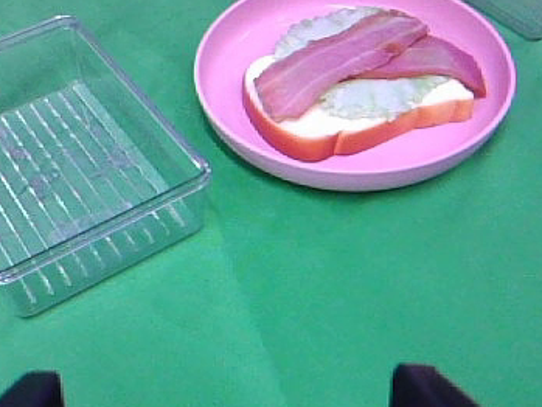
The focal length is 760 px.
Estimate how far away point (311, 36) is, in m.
0.537
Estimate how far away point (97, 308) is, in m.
0.433
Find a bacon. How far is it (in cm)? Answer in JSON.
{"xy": [292, 83], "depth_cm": 50.5}
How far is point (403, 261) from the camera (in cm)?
44.4
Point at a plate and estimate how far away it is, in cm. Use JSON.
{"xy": [247, 30], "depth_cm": 56.5}
